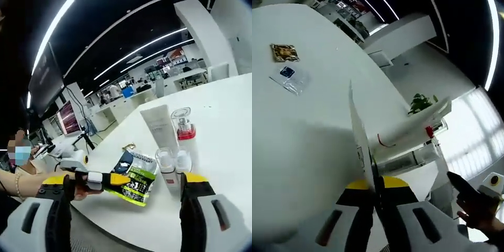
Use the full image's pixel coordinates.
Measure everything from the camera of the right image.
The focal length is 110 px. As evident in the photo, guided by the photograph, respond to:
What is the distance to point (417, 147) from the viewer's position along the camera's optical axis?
730 millimetres

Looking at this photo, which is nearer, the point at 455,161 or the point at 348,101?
the point at 348,101

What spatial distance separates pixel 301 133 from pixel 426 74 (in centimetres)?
324.8

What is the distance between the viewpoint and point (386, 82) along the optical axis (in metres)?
0.882

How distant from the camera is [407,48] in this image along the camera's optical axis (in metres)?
2.382

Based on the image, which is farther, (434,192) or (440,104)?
(434,192)

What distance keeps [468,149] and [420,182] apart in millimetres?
2185

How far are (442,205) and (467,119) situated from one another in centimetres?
185.4

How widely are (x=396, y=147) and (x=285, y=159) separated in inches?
8.57

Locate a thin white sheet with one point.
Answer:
(359, 131)

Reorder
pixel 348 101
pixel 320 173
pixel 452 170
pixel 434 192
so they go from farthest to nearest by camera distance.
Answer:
1. pixel 452 170
2. pixel 434 192
3. pixel 348 101
4. pixel 320 173

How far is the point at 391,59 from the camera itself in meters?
2.655

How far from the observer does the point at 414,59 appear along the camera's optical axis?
297.0cm

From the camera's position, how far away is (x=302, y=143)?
0.113 m

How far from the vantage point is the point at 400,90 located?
2.968 meters

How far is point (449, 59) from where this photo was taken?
2.378 m

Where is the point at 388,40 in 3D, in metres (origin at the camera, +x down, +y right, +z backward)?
(-2.092, 0.276, -2.129)

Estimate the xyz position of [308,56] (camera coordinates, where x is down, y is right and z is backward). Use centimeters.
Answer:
(-16.3, -16.3, -18.3)
